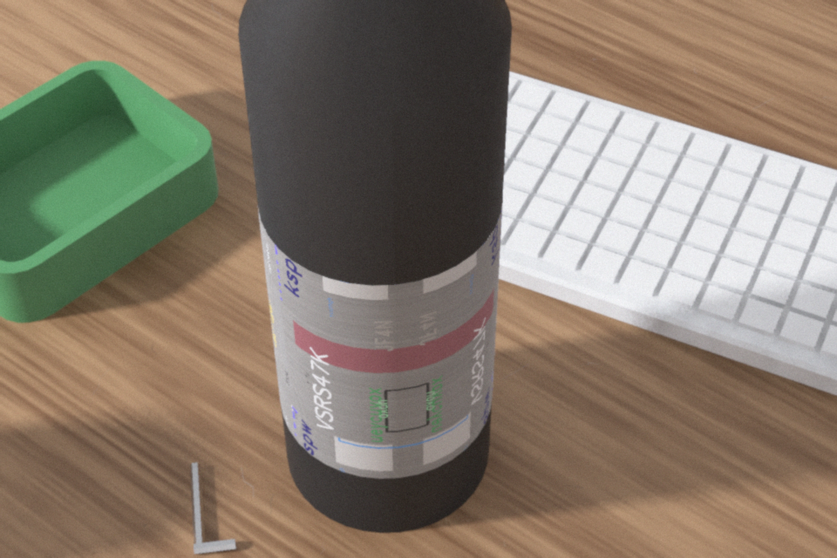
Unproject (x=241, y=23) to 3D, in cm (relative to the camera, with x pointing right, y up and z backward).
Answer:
(-5.7, 8.2, -48.7)

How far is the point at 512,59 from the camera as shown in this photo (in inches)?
32.93

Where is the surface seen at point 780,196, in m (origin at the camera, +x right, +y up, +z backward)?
(0.176, 0.040, -0.741)

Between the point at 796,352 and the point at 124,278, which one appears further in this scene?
the point at 124,278

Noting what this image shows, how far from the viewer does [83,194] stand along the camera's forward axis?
0.76 metres

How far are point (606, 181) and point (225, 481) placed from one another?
0.24 meters

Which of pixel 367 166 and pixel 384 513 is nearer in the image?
pixel 367 166

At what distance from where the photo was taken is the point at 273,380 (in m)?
0.69

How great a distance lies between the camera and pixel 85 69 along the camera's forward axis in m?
0.78

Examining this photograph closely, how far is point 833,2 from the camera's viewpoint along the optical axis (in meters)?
0.87

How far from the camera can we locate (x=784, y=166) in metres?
0.76

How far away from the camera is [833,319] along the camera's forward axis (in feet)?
2.26

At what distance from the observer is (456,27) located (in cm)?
46.1

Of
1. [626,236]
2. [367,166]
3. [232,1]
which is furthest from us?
[232,1]

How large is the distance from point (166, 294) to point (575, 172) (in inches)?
8.18

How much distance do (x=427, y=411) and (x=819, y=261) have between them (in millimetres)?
236

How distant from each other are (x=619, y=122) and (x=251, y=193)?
19.1 cm

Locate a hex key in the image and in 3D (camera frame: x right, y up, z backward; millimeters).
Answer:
(200, 517), at (-91, -99, -634)
